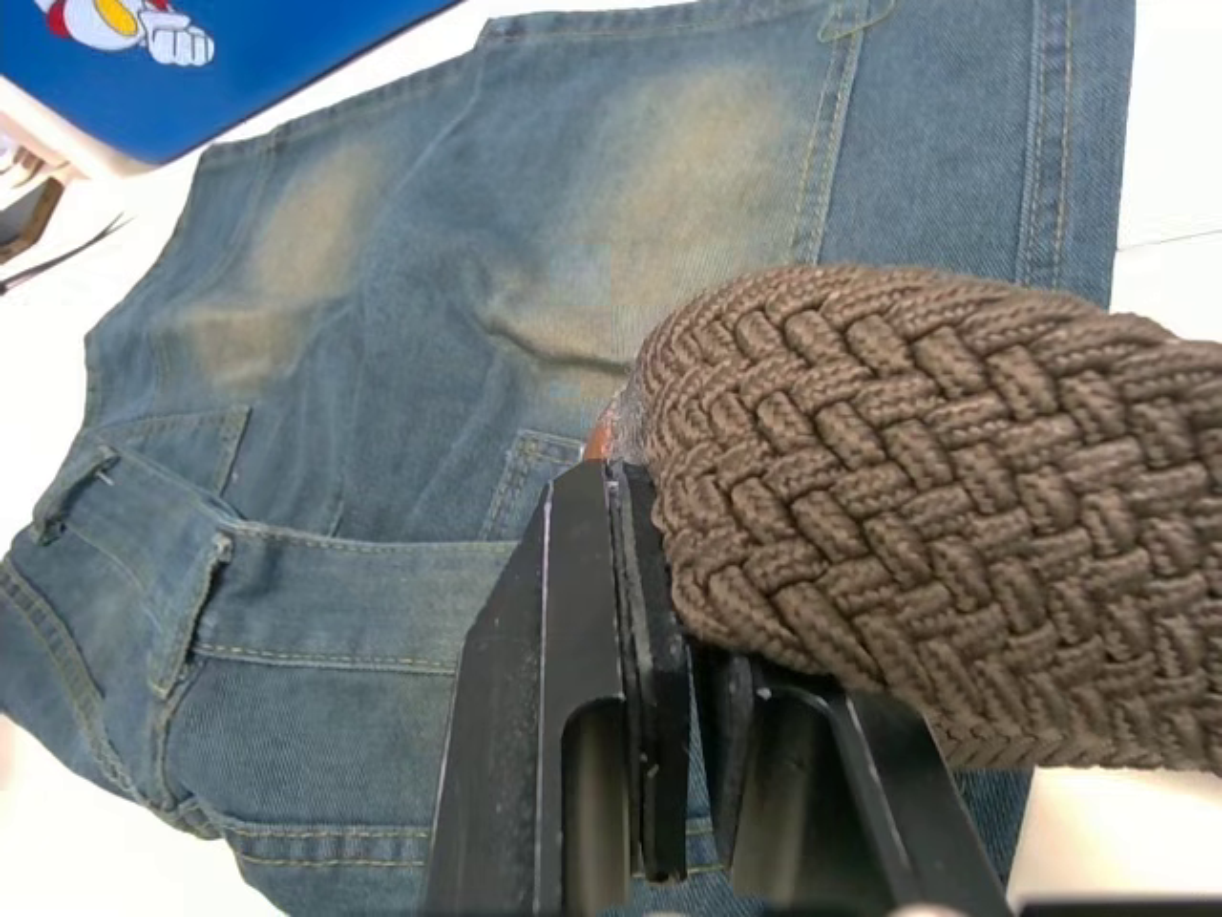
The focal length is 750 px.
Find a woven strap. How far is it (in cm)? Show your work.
Location: (940, 488)
Opposite edges: (924, 714), (932, 274)
Span in the image = sqrt((932 - 924)^2 + (714 - 274)^2) = 440 px
True span: about 3.8 cm
Distance from the camera = focal length * true span / span in the image = 750 * 3.8 / 440 = 6.5 cm
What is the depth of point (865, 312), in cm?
6.7
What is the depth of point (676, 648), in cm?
6.2
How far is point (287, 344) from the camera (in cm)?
39.5
